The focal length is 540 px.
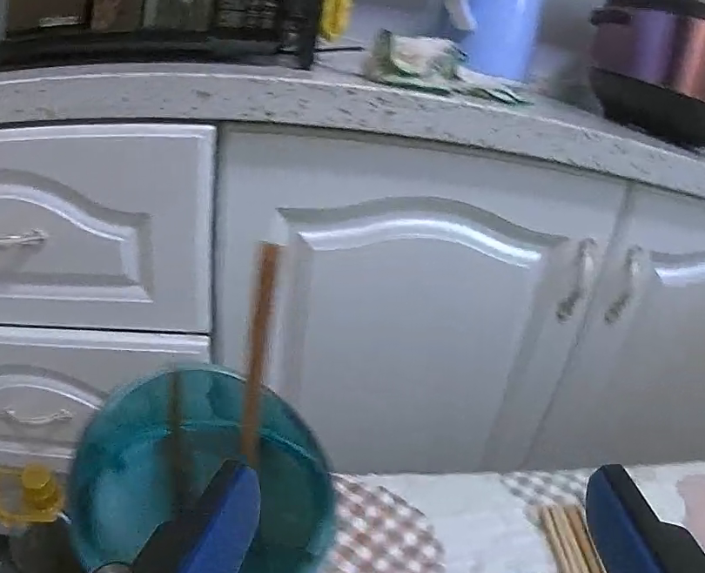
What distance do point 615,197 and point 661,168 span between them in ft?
0.21

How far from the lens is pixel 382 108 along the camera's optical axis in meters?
0.47

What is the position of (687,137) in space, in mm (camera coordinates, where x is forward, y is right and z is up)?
(650, 476, 232)

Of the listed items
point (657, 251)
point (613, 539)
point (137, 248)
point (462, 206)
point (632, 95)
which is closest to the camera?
point (613, 539)

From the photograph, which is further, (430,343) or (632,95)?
(632,95)

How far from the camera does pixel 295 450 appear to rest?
0.25 meters

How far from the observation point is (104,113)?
1.434ft

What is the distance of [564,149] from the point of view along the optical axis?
49.9 cm

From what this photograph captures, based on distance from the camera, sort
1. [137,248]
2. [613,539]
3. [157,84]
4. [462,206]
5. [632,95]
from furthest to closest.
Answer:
[632,95] → [462,206] → [137,248] → [157,84] → [613,539]

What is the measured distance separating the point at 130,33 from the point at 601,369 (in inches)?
28.40

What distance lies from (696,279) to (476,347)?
32.5 cm

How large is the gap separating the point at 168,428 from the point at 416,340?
0.40 meters

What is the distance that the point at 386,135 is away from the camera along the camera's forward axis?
1.629ft

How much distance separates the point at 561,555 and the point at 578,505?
57 mm

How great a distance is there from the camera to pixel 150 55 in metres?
0.53

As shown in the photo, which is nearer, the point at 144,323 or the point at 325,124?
the point at 325,124

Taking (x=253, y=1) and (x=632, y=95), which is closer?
(x=253, y=1)

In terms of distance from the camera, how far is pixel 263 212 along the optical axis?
0.52 metres

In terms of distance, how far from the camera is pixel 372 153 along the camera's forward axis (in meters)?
0.51

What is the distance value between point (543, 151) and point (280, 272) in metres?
0.29

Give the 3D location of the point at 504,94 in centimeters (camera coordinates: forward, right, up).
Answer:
(56.5, 16.6, 22.2)

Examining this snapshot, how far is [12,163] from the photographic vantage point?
43.9cm

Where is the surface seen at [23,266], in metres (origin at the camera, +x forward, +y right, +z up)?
(0.488, -0.347, 0.030)
